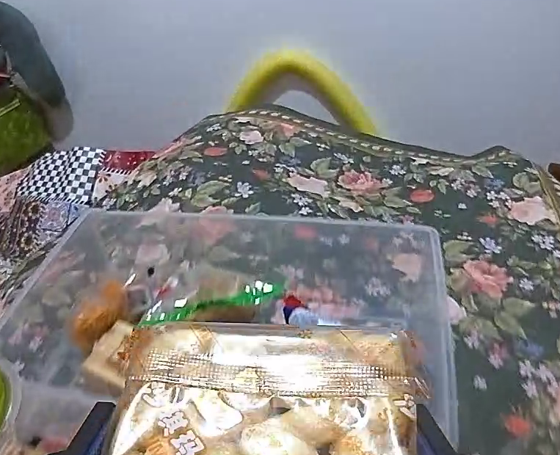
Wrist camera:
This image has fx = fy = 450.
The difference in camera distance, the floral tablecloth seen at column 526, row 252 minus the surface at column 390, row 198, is -4.9 inches.
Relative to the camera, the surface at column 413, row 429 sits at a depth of 3.5 inches.
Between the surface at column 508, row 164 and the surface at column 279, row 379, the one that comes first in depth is the surface at column 279, row 379.
